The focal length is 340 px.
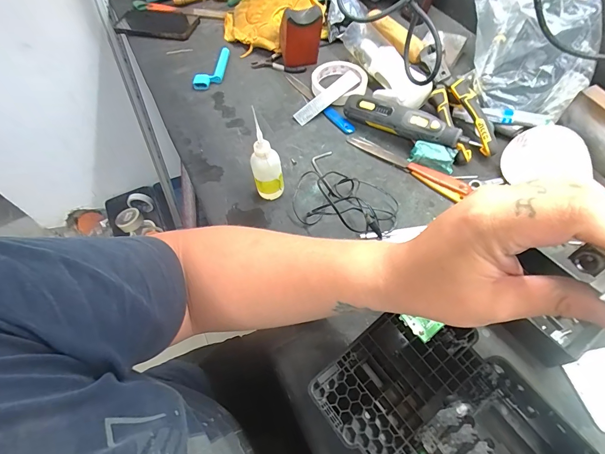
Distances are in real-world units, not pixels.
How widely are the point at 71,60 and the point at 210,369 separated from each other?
88.8cm

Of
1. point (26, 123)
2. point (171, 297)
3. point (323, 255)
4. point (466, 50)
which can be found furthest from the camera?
point (26, 123)

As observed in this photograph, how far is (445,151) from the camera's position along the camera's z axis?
0.46 metres

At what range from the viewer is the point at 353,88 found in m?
0.54

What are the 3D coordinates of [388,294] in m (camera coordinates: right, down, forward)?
(0.061, 0.048, 0.239)

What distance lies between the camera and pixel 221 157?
1.661 feet

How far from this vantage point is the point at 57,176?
1.26 meters

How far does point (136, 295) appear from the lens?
0.28 metres

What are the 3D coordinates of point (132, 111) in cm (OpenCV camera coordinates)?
(-51.1, -34.5, 100.7)

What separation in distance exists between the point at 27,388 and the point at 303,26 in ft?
1.88

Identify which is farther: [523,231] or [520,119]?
[520,119]

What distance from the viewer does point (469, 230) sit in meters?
0.19

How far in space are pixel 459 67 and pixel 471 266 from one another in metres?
0.55

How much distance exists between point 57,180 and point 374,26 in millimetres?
1266

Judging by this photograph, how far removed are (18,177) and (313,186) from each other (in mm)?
1330

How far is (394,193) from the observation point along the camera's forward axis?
0.47 meters

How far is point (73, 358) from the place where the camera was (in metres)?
0.22

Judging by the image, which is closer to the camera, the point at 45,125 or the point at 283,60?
the point at 283,60

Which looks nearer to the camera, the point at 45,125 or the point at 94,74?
the point at 94,74

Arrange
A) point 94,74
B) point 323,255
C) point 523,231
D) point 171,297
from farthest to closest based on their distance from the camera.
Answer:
point 94,74, point 171,297, point 323,255, point 523,231

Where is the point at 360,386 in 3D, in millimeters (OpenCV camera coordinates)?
(50, 139, 293)

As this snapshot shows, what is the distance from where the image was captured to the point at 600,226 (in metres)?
0.15

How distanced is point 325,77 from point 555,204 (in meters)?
0.51
